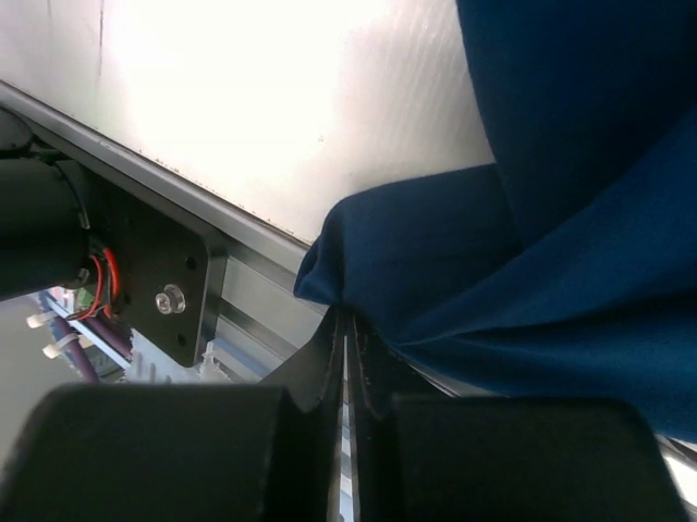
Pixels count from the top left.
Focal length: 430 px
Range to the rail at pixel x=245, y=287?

16.3cm.

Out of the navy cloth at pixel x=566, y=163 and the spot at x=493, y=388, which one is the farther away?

The spot at x=493, y=388.

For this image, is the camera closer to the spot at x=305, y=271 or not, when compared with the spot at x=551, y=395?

No.

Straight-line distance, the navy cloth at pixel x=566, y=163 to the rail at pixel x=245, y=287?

11.6cm.

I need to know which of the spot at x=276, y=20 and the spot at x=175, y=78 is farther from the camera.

The spot at x=175, y=78.

